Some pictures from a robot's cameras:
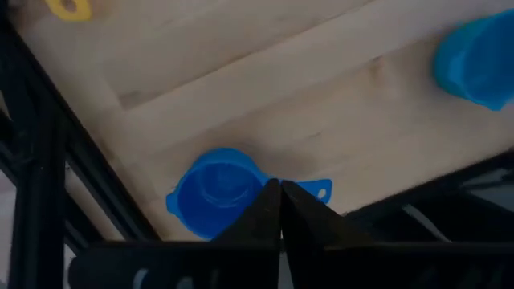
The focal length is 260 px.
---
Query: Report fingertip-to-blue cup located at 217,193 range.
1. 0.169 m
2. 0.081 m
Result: 1
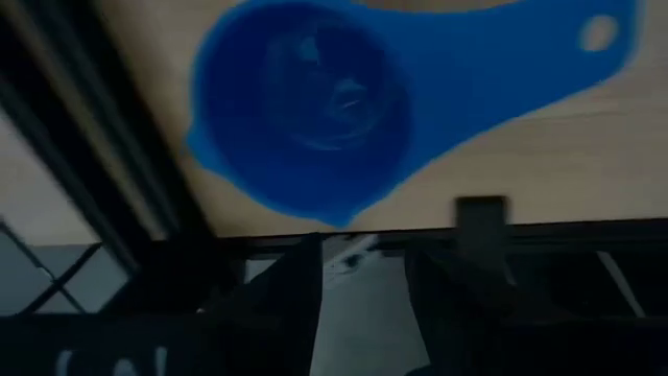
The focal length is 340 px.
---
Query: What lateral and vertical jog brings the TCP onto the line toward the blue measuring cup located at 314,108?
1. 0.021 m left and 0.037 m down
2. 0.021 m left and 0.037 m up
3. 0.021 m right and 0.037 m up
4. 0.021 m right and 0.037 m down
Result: 2
